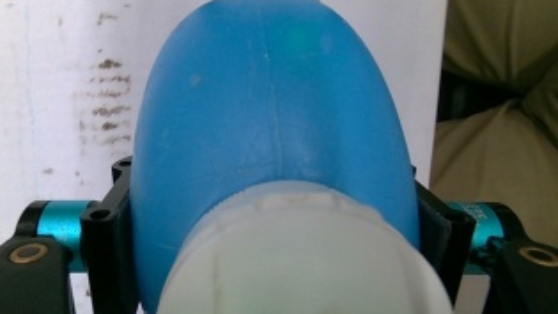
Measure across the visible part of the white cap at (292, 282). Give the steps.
Actual size ≈ 4.3 cm
Edges: (167, 282), (440, 282)
Size in the image = 440 − 167 = 273 px
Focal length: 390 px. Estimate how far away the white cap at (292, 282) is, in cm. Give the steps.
Depth = focal length × actual size ÷ size in the image = 390 × 4.3 ÷ 273 = 6.1 cm
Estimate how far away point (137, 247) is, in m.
0.088
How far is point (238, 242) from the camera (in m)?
0.061
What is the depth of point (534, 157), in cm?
39.6
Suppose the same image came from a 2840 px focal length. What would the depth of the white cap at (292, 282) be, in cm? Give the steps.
Depth = focal length × actual size ÷ size in the image = 2840 × 4.3 ÷ 273 = 44.7 cm
